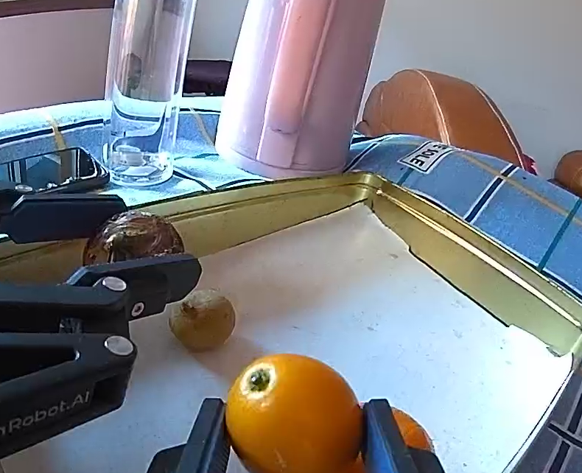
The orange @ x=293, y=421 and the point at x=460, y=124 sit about 1293 mm from each other.
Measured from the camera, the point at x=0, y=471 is 117 mm away.
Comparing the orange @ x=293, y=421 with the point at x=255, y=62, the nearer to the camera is the orange @ x=293, y=421.
